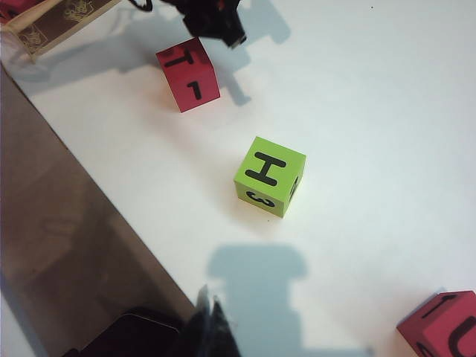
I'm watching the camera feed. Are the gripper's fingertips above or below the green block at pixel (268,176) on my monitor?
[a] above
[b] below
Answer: b
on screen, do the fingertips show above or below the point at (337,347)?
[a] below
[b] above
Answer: b
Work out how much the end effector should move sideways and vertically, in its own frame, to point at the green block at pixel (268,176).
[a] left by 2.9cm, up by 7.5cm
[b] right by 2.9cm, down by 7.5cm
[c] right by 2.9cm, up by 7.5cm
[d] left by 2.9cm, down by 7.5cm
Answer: b
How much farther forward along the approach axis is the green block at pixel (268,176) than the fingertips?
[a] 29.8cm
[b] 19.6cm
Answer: b
